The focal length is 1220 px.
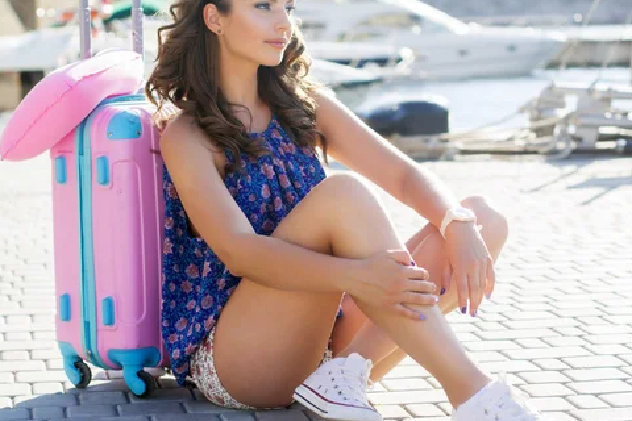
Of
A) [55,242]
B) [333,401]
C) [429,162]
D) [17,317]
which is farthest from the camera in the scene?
[429,162]

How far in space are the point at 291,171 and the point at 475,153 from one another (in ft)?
23.9

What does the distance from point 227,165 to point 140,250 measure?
0.36 m

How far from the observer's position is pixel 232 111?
3.17 m

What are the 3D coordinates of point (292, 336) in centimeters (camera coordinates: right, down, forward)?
(-6, 31, 296)

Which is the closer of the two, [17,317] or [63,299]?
[63,299]

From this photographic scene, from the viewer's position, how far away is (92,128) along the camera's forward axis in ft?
10.5

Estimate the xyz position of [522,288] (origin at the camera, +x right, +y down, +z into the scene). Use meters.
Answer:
(0.82, 0.31, 4.83)

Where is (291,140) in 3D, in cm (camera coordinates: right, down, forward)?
(-6, -19, 324)

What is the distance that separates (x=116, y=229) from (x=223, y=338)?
0.45 m

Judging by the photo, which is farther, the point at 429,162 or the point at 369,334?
the point at 429,162

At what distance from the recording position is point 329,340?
127 inches

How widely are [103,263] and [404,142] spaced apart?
6971 mm

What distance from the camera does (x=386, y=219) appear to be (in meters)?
2.84

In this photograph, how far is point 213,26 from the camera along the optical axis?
3165 mm

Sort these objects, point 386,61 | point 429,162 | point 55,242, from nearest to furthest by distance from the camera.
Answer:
point 55,242
point 429,162
point 386,61

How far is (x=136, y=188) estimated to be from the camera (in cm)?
320

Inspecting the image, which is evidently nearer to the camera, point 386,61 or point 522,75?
point 386,61

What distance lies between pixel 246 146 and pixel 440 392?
894 mm

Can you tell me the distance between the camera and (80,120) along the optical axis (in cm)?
318

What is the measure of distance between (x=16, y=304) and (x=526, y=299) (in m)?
1.95

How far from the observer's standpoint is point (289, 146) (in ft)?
10.6

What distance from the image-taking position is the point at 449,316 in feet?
14.3
